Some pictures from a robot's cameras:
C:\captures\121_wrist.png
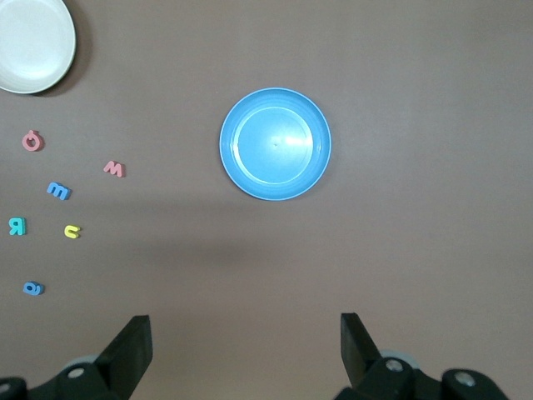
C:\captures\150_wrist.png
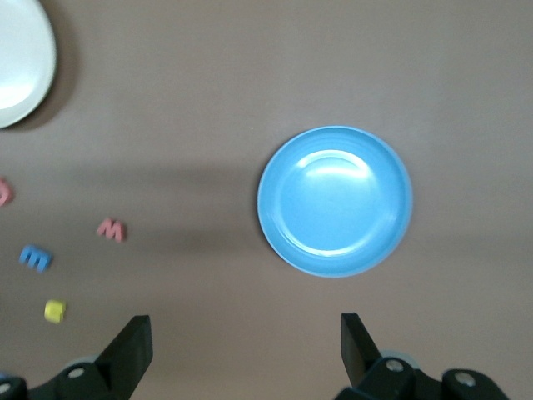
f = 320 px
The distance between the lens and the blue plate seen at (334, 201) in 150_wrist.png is 435 millimeters.
